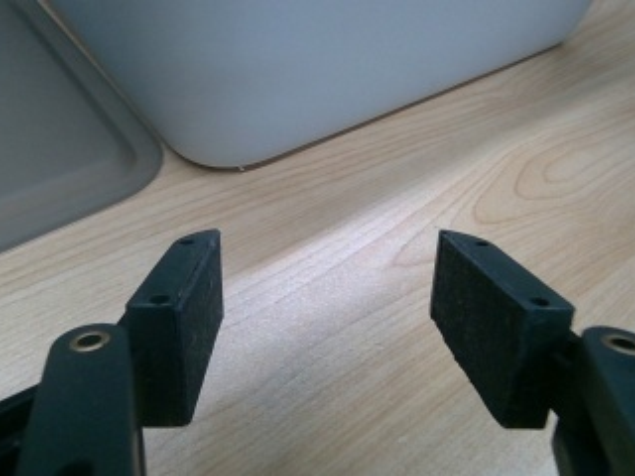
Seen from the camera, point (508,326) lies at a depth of 7.3 centimeters.
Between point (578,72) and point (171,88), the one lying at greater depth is point (578,72).
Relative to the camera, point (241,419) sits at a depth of 11.6 centimeters.
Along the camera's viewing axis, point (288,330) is 13.6 centimeters out.
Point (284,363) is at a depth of 12.8 centimeters.
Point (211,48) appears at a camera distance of 13.0 centimeters.
